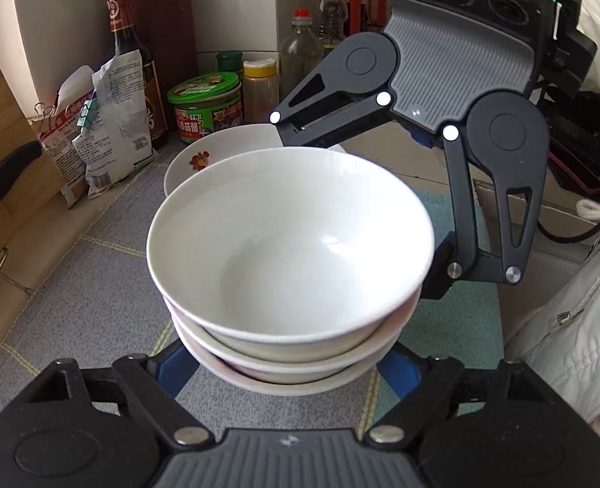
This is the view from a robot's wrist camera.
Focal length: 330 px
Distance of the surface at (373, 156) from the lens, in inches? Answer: The camera is 15.9 inches from the surface at (373, 156).
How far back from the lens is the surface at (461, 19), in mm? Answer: It's 112 millimetres away.
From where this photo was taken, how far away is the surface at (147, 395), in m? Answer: It's roughly 0.071 metres from the lens.
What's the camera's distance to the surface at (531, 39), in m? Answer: I'd say 0.092 metres.
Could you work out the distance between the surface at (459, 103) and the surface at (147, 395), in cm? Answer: About 16.2 centimetres, straight-line.
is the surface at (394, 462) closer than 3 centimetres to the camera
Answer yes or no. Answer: no
